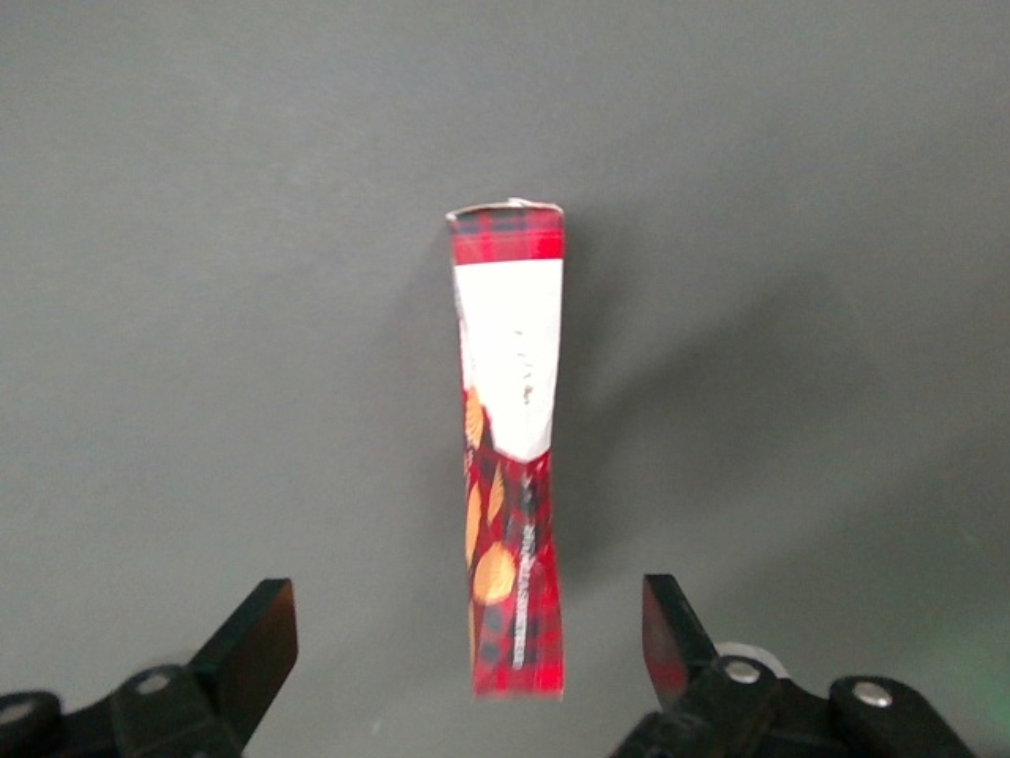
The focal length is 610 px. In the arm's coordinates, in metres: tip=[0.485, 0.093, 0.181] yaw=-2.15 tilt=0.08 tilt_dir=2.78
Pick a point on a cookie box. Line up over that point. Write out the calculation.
Cookie box: at (508, 348)
Spot straight below the gripper: (478, 426)
Gap right in the image: about 0.014 m
Gap up in the image: about 0.050 m
Image right, in the arm's axes = (cos(yaw), sin(yaw)) = (cos(-2.15), sin(-2.15)) = (-0.547, -0.837)
Image up, in the arm's axes = (-sin(yaw), cos(yaw)) = (0.837, -0.547)
Move = gap right * image right + gap up * image up = 0.014 * (-0.547, -0.837) + 0.050 * (0.837, -0.547) = (0.034, -0.039) m
New position = tip + move = (0.485, 0.093) + (0.034, -0.039) = (0.519, 0.054) m
Length of the move = sqrt(0.034^2 + (-0.039)^2) = 0.052 m
Lined up before the move (within 0.02 m)? 0.052 >= 0.02, so no
